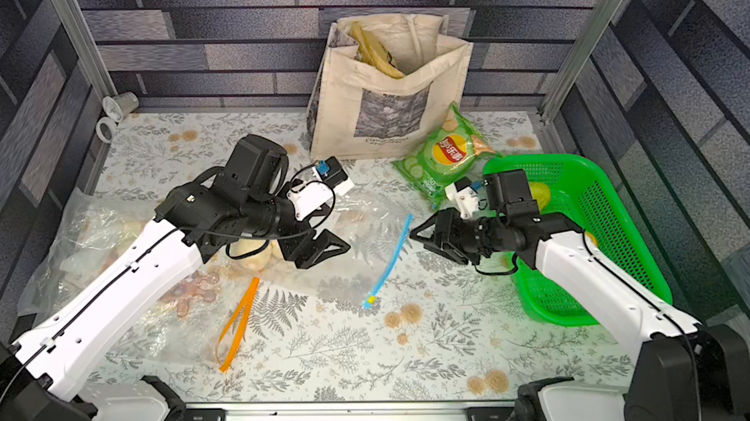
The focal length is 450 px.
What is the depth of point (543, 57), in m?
1.153
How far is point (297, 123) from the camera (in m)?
1.209
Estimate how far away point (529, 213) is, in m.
0.681
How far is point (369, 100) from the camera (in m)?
0.966
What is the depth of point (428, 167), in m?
1.022
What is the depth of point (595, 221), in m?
0.981
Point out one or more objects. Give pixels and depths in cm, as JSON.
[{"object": "beige canvas tote bag", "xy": [358, 113], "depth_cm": 101.0}, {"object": "yellow snack packet in tote", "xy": [373, 51], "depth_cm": 96.7}]
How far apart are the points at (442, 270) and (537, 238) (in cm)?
37.5
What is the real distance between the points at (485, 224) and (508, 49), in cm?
58.2
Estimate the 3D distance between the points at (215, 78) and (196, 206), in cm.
74.3
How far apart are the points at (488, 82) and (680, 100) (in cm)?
44.7
